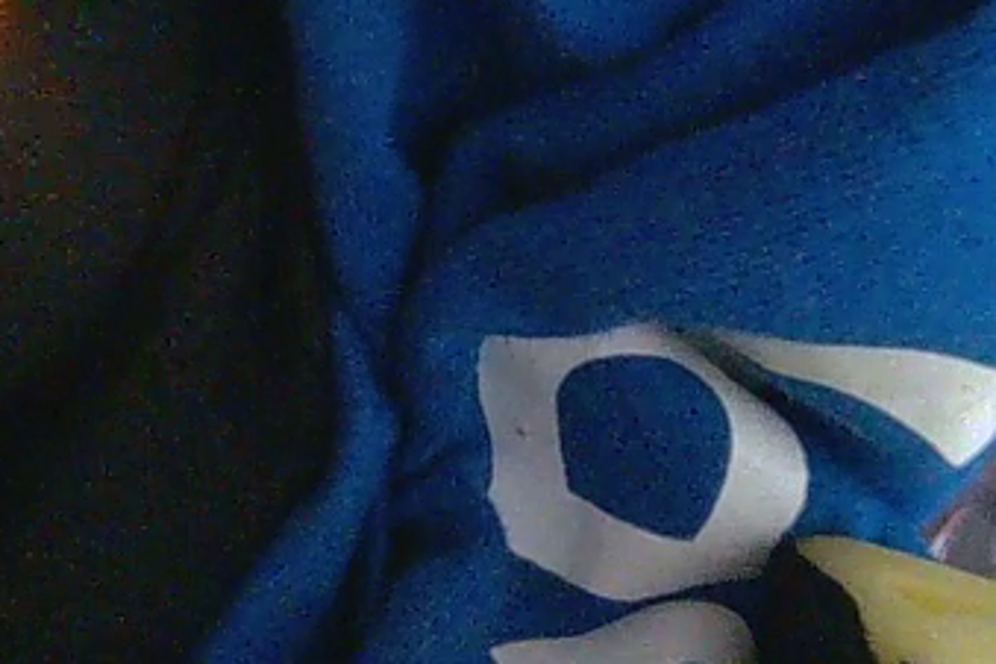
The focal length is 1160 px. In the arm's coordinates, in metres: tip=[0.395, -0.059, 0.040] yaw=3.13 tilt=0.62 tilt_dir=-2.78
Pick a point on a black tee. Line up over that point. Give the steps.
Black tee: at (113, 351)
Where the gripper would land: (373, 601)
Offset right in the image ≈ -0.016 m
Offset up in the image ≈ 0.023 m
Image right, in the arm's axes = (cos(yaw), sin(yaw)) = (cos(3.13), sin(3.13)) = (-1.000, 0.012)
Image up, in the arm's axes = (-sin(yaw), cos(yaw)) = (-0.012, -1.000)
Move = offset right · image right + offset up · image up = -0.016 · (-1.000, 0.012) + 0.023 · (-0.012, -1.000) = (0.016, -0.023) m
New position = tip + move = (0.395, -0.059) + (0.016, -0.023) = (0.411, -0.082) m
Distance to move = √(0.016² + (-0.023)²) = 0.028 m
Already lined up (within 0.02 m)? 0.028 ≥ 0.02, so no
